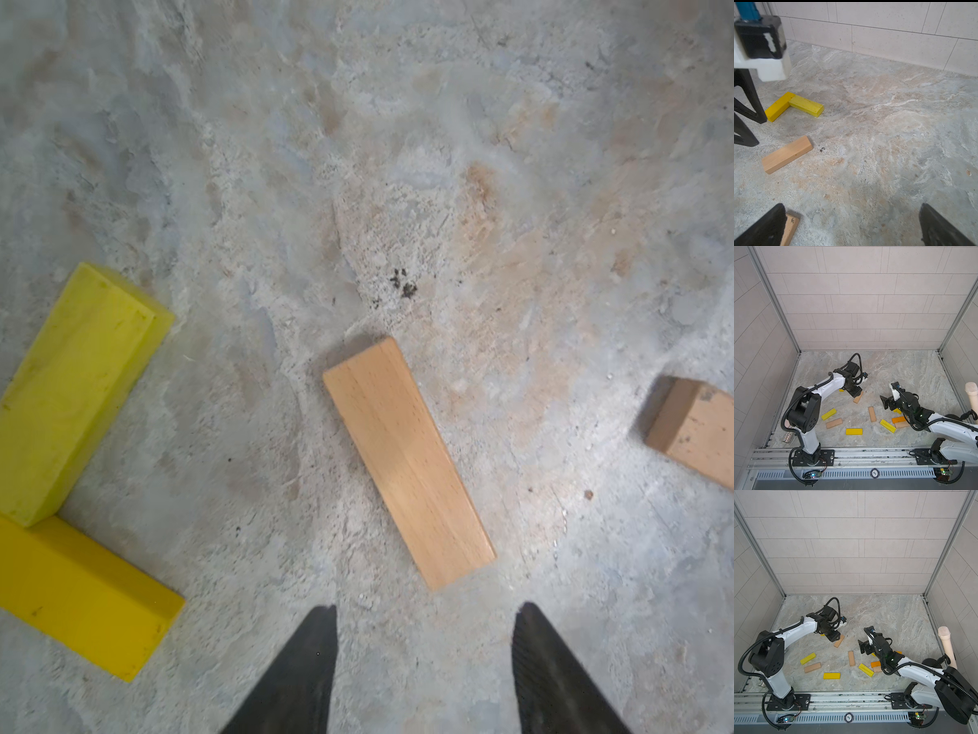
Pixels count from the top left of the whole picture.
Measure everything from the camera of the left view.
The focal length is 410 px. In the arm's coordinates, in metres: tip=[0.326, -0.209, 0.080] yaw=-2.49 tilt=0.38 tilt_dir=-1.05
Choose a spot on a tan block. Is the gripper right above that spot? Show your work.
Tan block: pixel (408, 464)
Spot straight below the gripper: (419, 519)
Offset right in the image ≈ -0.004 m
Offset up in the image ≈ 0.019 m
Image right, in the arm's axes = (cos(yaw), sin(yaw)) = (cos(-2.49), sin(-2.49)) = (-0.795, -0.606)
Image up, in the arm's axes = (-sin(yaw), cos(yaw)) = (0.606, -0.795)
Move = offset right × image right + offset up × image up = -0.004 × (-0.795, -0.606) + 0.019 × (0.606, -0.795) = (0.015, -0.013) m
Target = tip + move = (0.326, -0.209) + (0.015, -0.013) = (0.341, -0.222) m
Length of the move = √(0.015² + (-0.013)²) = 0.01985 m
Lined up (within 0.02 m)? 0.01985 < 0.02, so yes
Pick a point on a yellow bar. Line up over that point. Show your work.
Yellow bar: pixel (59, 393)
Spot straight below the gripper: (419, 519)
Offset right in the image ≈ -0.120 m
Offset up in the image ≈ 0.044 m
Image right, in the arm's axes = (cos(yaw), sin(yaw)) = (cos(-2.49), sin(-2.49)) = (-0.795, -0.606)
Image up, in the arm's axes = (-sin(yaw), cos(yaw)) = (0.606, -0.795)
Move = offset right × image right + offset up × image up = -0.120 × (-0.795, -0.606) + 0.044 × (0.606, -0.795) = (0.122, 0.038) m
Target = tip + move = (0.326, -0.209) + (0.122, 0.038) = (0.448, -0.171) m
Length of the move = √(0.122² + 0.038²) = 0.128 m
Lined up before moving (within 0.02 m)? 0.128 ≥ 0.02, so no
